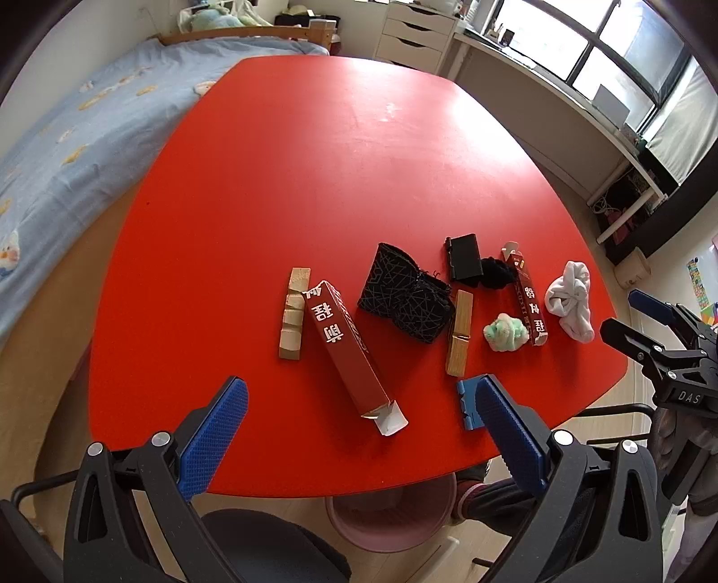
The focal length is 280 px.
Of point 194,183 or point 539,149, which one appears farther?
point 539,149

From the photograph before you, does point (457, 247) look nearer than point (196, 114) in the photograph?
Yes

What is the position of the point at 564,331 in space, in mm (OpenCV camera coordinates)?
(186, 26, 205)

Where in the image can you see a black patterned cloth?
(406, 298)

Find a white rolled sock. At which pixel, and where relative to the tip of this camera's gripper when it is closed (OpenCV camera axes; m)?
[571,302], offset (0.180, -0.036, 0.057)

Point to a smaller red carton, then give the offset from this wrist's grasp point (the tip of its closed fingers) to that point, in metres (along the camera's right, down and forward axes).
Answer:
(528, 303), offset (0.130, -0.035, 0.057)

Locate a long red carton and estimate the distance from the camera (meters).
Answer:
(348, 354), 0.144 meters

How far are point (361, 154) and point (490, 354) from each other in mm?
220

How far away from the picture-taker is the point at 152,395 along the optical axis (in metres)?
0.121

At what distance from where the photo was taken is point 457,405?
157 mm

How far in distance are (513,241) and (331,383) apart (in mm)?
218

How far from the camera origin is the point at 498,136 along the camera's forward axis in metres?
0.371

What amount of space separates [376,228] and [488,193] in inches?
6.24

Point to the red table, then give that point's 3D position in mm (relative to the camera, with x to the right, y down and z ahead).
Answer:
(314, 180), at (-41, -107, 220)

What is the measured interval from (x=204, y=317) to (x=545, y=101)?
83.10 inches

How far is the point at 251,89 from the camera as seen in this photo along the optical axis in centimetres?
30.0

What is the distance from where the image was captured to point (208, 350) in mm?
142

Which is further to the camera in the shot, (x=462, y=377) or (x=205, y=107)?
(x=205, y=107)

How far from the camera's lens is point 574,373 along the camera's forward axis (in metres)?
0.186

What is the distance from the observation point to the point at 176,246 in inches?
6.52

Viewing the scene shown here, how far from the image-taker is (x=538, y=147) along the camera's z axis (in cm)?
143.5

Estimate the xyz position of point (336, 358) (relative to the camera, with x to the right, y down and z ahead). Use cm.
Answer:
(-1.4, 2.9, 14.3)

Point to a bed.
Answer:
[67, 144]
